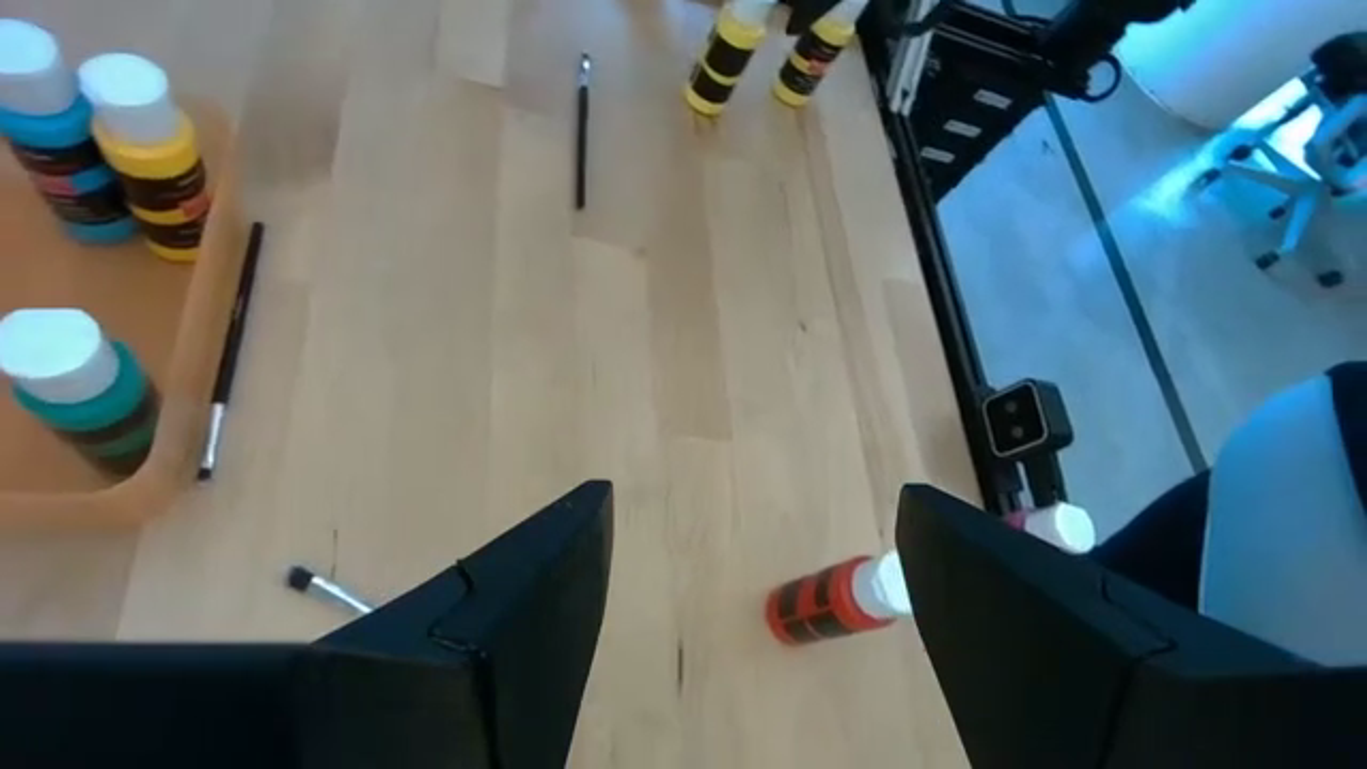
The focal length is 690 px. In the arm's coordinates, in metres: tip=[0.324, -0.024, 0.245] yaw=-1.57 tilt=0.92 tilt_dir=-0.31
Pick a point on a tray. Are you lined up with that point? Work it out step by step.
Tray: pixel (159, 302)
Where the gripper would land if lowered vertically: (509, 685)
Error right in the picture ~ -0.188 m
Error up in the picture ~ 0.160 m
Picture right, in the arm's axes = (cos(yaw), sin(yaw)) = (cos(-1.57), sin(-1.57)) = (0.001, -1.000)
Picture up, in the arm's axes = (-sin(yaw), cos(yaw)) = (1.000, 0.001)
Move = error right * picture right + error up * picture up = -0.188 * (0.001, -1.000) + 0.160 * (1.000, 0.001) = (0.160, 0.188) m
New position = tip + move = (0.324, -0.024) + (0.160, 0.188) = (0.484, 0.164) m
Distance to move = sqrt(0.160**2 + 0.188**2) = 0.247 m
Lined up (within 0.02 m)? 0.247 >= 0.02, so no
